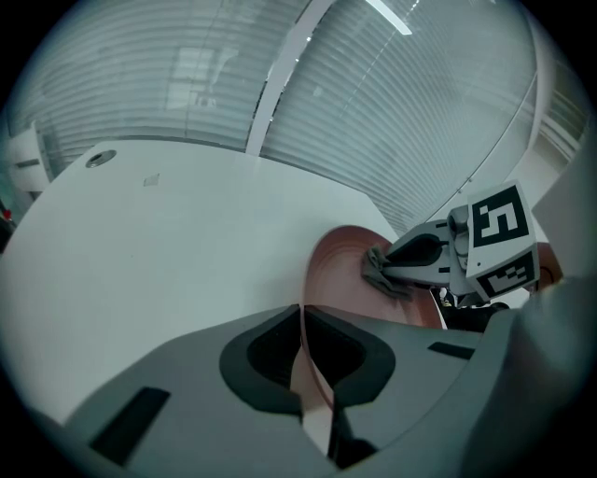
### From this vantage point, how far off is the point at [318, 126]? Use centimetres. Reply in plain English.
From the lens, the point at [318, 126] is about 27.9 cm away.

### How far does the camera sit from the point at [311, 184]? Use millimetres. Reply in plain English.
The distance between the lens and the point at [311, 184] is 300 mm.

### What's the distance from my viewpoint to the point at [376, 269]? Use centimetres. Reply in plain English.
The point at [376, 269] lies at roughly 18.3 cm from the camera.

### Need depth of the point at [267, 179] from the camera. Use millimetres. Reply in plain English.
Measured from the camera, the point at [267, 179] is 242 mm away.

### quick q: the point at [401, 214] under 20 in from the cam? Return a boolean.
false

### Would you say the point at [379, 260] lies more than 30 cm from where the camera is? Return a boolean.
false

